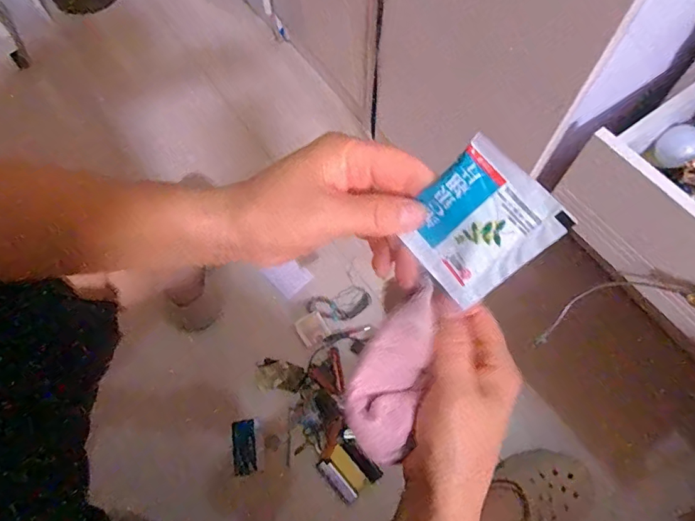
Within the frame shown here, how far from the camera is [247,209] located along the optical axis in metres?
0.242

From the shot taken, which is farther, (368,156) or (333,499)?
(333,499)

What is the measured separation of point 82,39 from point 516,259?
1.420m

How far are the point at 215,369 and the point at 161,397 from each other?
101 mm

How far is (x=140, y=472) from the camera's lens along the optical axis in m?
0.726

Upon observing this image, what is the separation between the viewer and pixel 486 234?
23.6 cm

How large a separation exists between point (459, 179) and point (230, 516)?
691 mm

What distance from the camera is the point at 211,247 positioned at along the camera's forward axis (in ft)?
0.861

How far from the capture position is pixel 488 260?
0.240 meters

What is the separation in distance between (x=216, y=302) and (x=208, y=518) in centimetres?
35.9

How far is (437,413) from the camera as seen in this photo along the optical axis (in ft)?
0.816

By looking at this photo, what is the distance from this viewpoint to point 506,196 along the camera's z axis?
0.229 metres

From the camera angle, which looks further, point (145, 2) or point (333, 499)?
point (145, 2)

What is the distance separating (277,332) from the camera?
33.31 inches

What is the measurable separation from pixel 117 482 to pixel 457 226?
73.1 cm

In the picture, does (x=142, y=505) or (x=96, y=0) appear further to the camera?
(x=96, y=0)

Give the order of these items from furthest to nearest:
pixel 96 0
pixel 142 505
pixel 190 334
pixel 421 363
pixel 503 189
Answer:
pixel 96 0 → pixel 190 334 → pixel 142 505 → pixel 421 363 → pixel 503 189

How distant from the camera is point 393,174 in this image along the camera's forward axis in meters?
0.250

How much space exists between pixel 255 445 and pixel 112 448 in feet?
0.755

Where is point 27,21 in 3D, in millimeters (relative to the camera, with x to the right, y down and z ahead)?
(-839, -626, 1182)

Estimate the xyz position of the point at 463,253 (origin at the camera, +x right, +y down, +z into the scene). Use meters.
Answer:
(0.062, -0.003, 0.245)

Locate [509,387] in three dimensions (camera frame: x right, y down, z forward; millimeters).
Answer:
(93, 73, 262)

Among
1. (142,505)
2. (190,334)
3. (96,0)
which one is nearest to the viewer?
(142,505)
